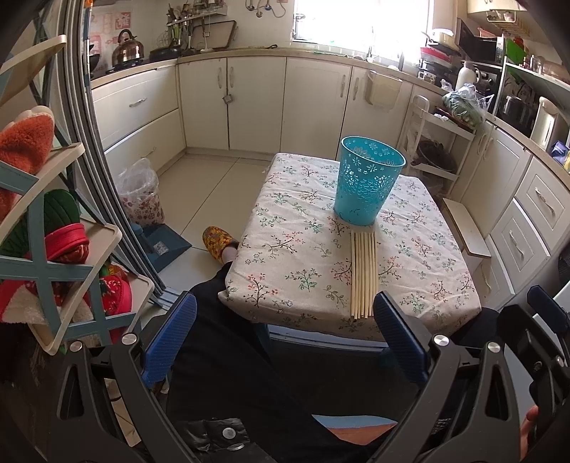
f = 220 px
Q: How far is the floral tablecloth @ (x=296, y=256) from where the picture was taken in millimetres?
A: 379 mm
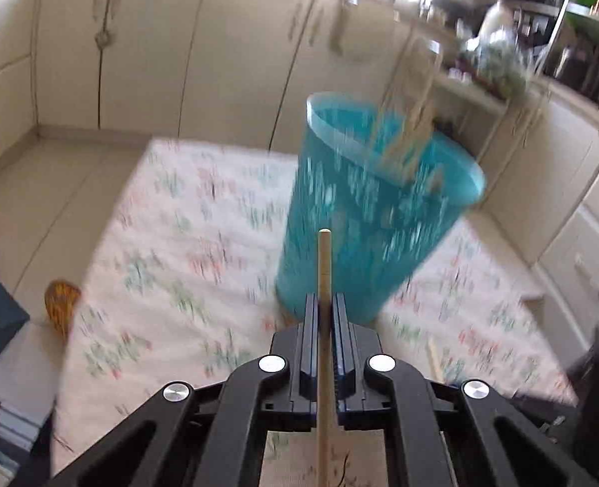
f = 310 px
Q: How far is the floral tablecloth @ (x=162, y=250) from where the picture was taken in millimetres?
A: 260 mm
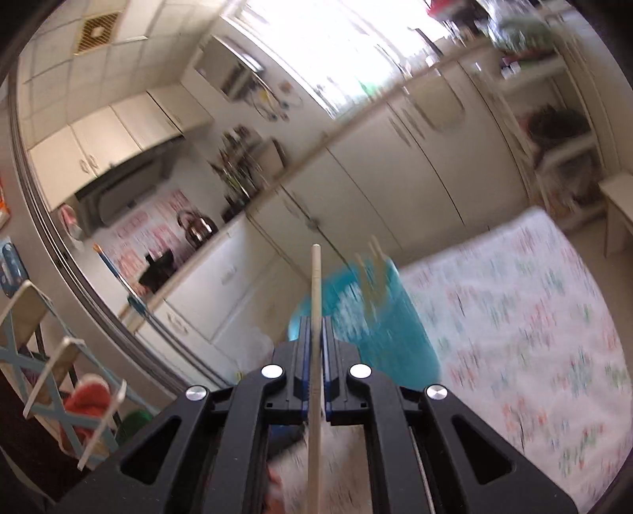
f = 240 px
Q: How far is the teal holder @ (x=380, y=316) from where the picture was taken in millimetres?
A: 187 mm
